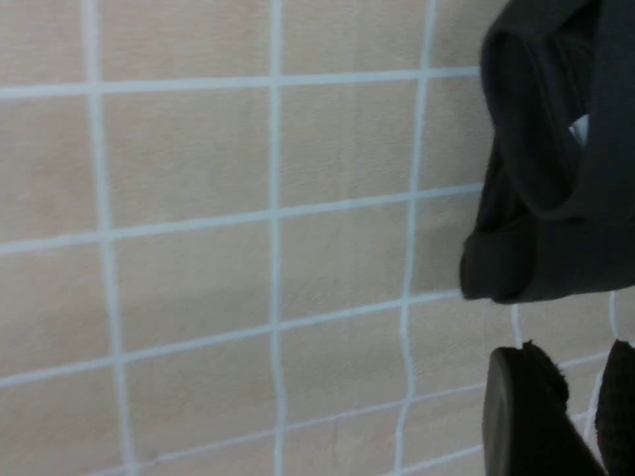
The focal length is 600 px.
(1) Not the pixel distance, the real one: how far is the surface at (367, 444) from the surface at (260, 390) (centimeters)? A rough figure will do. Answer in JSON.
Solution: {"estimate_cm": 5}
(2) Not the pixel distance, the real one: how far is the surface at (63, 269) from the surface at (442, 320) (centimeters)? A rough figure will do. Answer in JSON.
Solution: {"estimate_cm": 13}
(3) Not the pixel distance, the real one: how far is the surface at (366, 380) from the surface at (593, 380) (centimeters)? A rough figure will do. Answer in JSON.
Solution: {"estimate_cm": 11}
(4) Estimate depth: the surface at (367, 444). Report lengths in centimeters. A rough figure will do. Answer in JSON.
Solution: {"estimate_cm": 23}
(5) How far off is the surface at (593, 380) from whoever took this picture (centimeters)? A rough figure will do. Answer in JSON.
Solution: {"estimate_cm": 26}
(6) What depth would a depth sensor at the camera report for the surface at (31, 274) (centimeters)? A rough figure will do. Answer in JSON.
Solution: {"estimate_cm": 17}
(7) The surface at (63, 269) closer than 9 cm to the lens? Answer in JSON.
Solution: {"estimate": false}
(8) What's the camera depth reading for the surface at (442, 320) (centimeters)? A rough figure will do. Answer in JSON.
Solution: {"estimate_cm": 22}
